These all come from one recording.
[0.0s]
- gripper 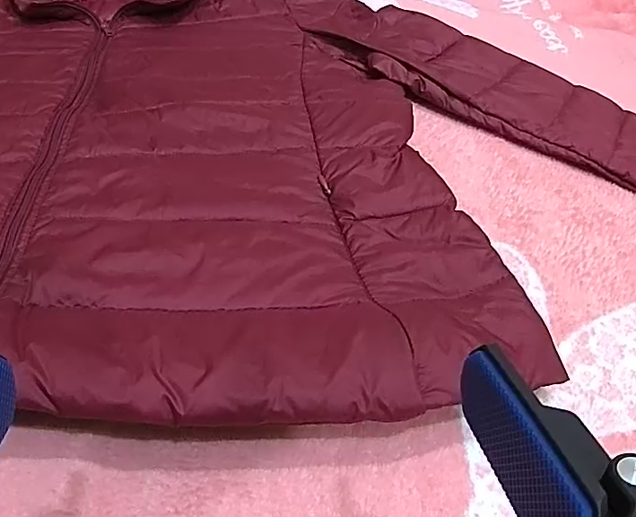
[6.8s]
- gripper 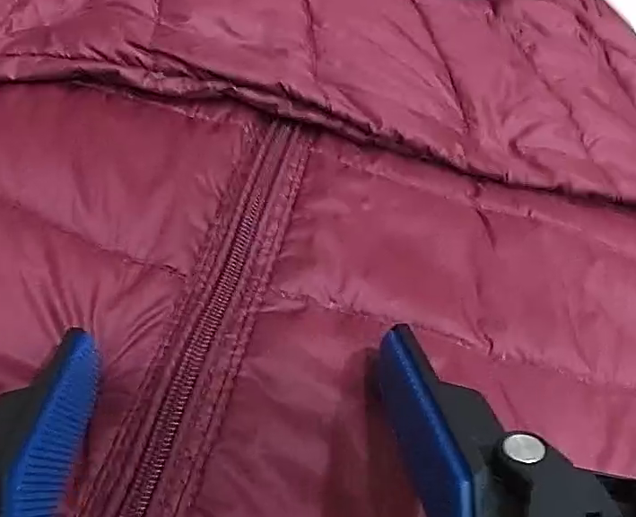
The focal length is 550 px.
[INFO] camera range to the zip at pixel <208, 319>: 0.121 meters.
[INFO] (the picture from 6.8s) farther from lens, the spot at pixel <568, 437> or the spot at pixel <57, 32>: The spot at pixel <57, 32>.
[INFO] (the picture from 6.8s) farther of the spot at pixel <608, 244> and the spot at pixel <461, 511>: The spot at pixel <608, 244>.
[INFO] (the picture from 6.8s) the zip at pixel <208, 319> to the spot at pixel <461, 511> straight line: 0.071 meters.
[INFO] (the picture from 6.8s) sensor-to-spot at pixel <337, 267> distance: 0.143 meters.
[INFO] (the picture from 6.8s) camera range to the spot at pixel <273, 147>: 0.168 meters.
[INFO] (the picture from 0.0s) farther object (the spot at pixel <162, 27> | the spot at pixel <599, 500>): The spot at pixel <162, 27>.
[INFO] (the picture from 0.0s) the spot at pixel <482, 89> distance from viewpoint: 0.454 meters.
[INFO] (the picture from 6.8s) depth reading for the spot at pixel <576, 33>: 0.283 meters.
